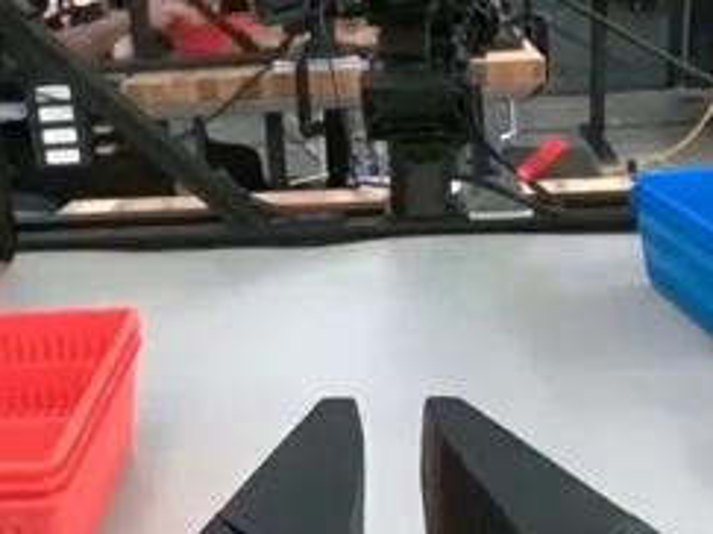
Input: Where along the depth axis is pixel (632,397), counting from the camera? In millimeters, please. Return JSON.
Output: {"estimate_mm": 494}
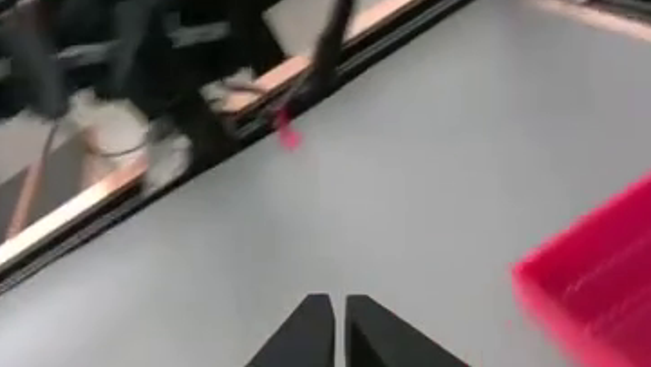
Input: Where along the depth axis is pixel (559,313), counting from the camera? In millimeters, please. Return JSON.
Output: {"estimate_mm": 241}
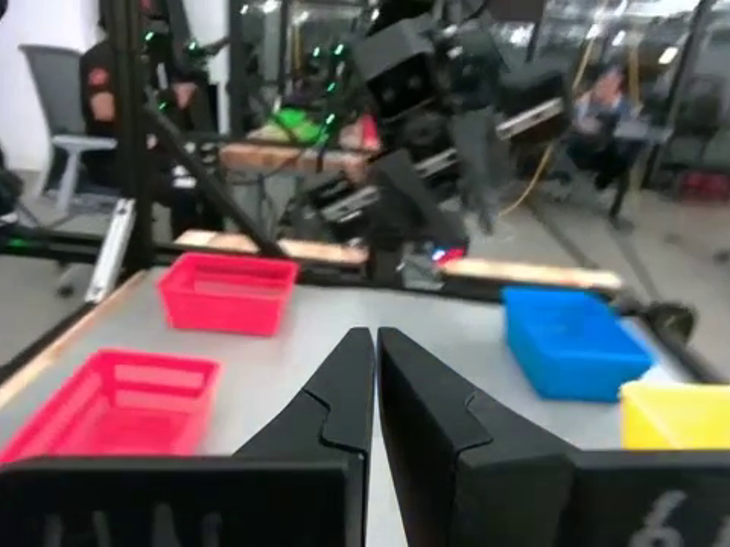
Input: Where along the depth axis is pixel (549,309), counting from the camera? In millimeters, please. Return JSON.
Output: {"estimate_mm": 616}
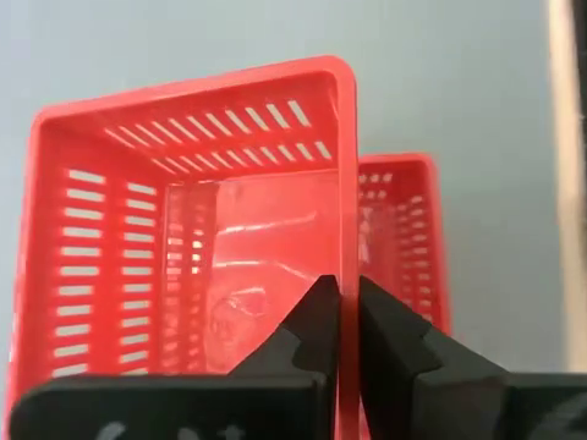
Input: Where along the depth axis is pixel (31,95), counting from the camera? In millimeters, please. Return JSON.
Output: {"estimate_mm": 290}
